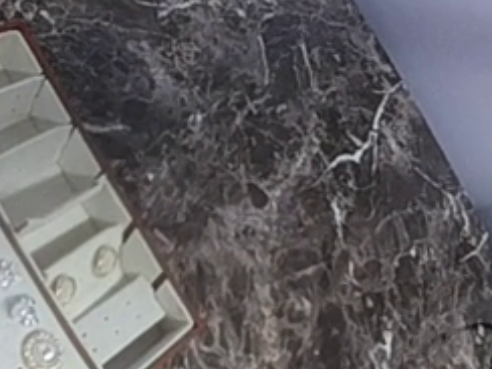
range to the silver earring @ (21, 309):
0.228m
